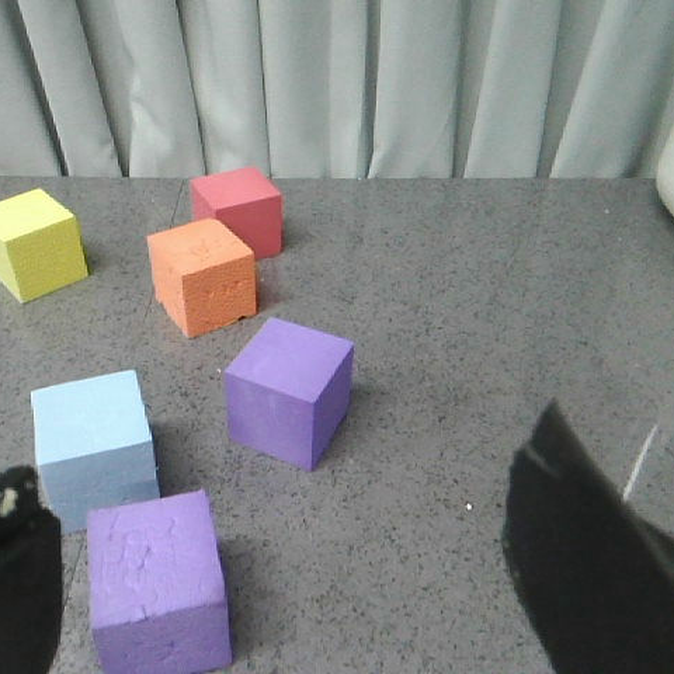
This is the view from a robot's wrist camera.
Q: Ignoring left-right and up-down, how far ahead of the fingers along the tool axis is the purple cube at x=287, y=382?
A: approx. 26.5cm
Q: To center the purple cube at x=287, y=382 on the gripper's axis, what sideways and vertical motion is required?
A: right 0.9cm / down 10.3cm
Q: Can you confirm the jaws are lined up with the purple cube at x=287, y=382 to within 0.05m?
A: no
